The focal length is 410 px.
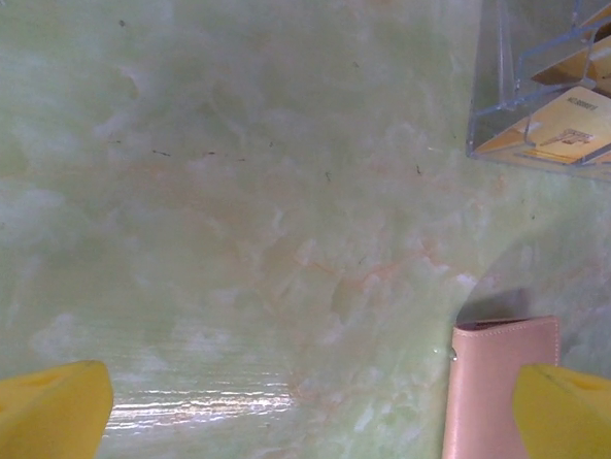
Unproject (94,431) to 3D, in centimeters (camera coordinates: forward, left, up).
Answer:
(8.8, 4.6, -4.4)

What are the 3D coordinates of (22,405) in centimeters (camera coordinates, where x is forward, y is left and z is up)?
(6.8, 4.8, -3.0)

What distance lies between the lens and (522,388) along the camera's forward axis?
0.091 metres

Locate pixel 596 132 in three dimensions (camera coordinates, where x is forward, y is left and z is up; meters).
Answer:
(0.214, -0.155, 0.052)

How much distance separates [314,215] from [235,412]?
0.086 metres

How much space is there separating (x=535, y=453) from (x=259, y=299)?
0.337 ft

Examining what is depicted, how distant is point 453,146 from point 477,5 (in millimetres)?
72

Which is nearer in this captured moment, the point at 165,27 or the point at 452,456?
the point at 165,27

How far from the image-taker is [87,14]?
11.9cm

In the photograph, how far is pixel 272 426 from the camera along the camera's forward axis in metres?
0.172

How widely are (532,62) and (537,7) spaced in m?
0.068

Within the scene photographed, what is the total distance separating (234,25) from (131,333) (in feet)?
0.369

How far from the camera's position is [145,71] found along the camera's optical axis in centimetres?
12.9

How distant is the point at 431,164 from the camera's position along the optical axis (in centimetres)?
20.1

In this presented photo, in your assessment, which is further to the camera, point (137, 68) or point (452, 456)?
point (452, 456)

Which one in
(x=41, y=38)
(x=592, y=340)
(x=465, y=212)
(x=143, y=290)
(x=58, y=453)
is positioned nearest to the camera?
(x=58, y=453)

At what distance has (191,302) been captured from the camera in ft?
0.481

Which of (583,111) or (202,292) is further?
(583,111)

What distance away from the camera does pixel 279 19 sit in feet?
0.492

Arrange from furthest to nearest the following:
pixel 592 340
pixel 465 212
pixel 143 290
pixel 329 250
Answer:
1. pixel 592 340
2. pixel 465 212
3. pixel 329 250
4. pixel 143 290

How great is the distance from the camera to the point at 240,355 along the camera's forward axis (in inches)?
6.27

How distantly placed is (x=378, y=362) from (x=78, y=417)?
5.75 inches

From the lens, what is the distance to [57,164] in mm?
120
